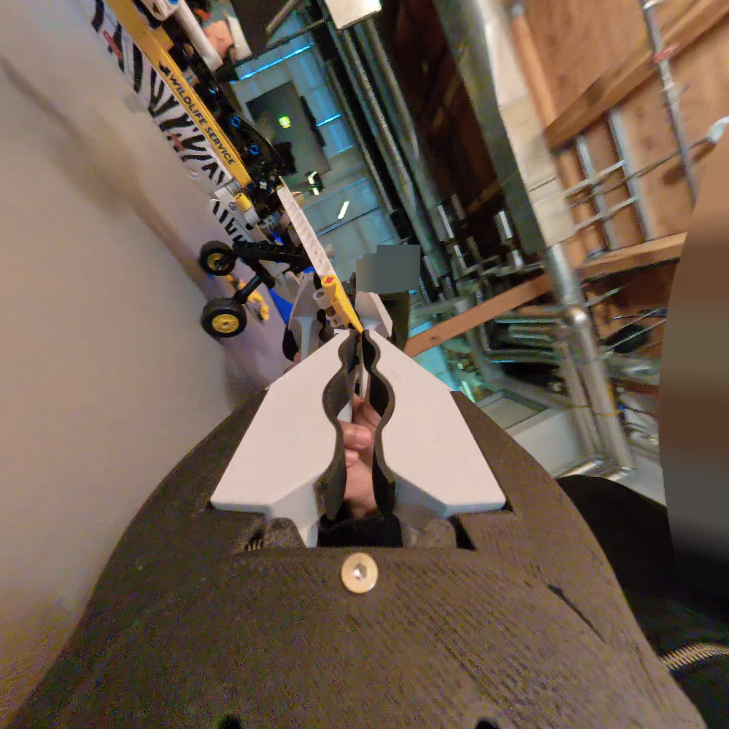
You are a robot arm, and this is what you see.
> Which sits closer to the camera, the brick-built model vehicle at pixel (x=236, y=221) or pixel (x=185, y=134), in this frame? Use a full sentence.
In this photo, of the brick-built model vehicle at pixel (x=236, y=221) and pixel (x=185, y=134), the one closer to the camera is pixel (x=185, y=134).
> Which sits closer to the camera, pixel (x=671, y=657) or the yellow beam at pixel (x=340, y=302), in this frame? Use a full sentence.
In this photo, of pixel (x=671, y=657) and the yellow beam at pixel (x=340, y=302), the one closer to the camera is the yellow beam at pixel (x=340, y=302).
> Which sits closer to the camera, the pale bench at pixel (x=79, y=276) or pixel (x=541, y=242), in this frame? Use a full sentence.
In this photo, of the pale bench at pixel (x=79, y=276) and pixel (x=541, y=242), the one closer to the camera is the pale bench at pixel (x=79, y=276).
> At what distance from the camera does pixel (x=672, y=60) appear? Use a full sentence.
From the viewpoint of this photo, pixel (x=672, y=60) is 1.970 m away.
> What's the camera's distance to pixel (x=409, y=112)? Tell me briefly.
The range from the camera to pixel (x=409, y=112) is 4.461 m.
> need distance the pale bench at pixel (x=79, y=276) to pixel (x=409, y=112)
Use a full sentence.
The real-world distance between the pale bench at pixel (x=79, y=276) and pixel (x=409, y=112) is approximately 5.710 m.
